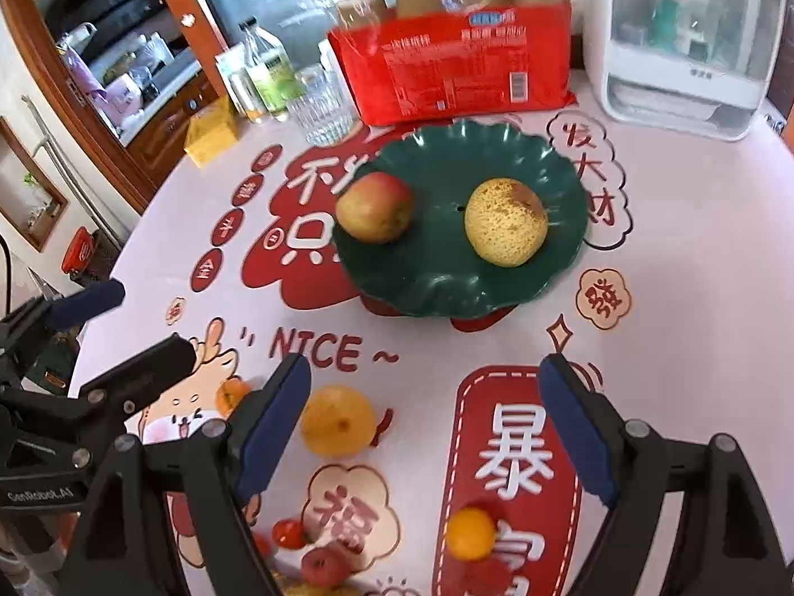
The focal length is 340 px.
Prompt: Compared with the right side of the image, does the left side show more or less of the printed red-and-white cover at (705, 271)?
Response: less

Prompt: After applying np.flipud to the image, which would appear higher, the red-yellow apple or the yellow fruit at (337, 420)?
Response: the yellow fruit

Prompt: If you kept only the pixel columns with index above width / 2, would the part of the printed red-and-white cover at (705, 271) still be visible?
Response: yes

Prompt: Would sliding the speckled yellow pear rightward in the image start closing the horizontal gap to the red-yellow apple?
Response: no

